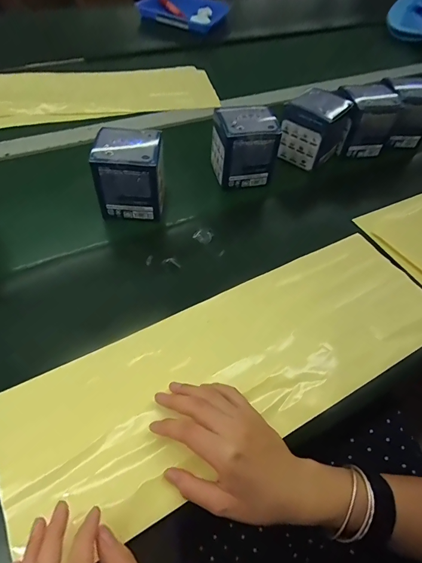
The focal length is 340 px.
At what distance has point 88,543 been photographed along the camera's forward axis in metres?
0.215

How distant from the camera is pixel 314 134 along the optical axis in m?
0.518

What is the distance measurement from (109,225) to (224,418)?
31.5cm

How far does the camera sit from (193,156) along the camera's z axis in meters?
0.621

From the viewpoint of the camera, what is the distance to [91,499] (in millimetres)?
280

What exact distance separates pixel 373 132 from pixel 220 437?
54.6 cm

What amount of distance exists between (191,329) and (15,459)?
0.201m

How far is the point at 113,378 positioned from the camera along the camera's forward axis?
346 mm

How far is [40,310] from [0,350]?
0.251ft

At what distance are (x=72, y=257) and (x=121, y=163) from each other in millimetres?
166

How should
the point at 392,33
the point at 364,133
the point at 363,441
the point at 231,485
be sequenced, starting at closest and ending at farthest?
the point at 231,485 < the point at 363,441 < the point at 364,133 < the point at 392,33

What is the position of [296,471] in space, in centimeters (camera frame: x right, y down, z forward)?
(6.9, 15.5, 27.6)

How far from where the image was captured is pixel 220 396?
31.0 cm

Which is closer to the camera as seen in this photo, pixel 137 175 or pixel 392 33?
pixel 137 175

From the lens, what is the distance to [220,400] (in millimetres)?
306

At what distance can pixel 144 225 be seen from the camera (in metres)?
0.478

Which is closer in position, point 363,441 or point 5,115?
point 363,441

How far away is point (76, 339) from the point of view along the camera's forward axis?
520mm

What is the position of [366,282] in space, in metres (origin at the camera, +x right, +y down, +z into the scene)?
(0.195, 0.001, 0.424)

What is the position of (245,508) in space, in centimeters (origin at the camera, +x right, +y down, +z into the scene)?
(2.6, 17.4, 26.0)

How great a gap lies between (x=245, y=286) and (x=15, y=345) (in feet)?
1.134

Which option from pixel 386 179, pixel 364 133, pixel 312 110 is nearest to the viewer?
pixel 312 110

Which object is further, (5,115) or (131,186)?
(5,115)
